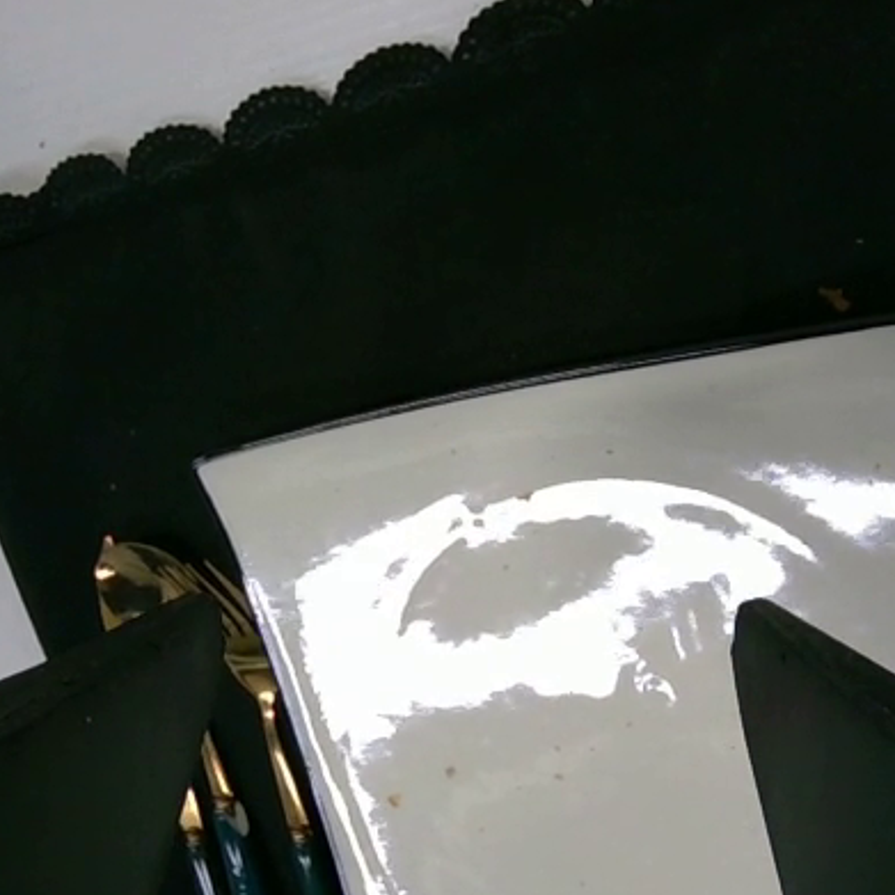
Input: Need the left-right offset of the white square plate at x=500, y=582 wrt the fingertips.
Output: right by 0.3cm
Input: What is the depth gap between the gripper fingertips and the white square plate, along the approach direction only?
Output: 6.7cm
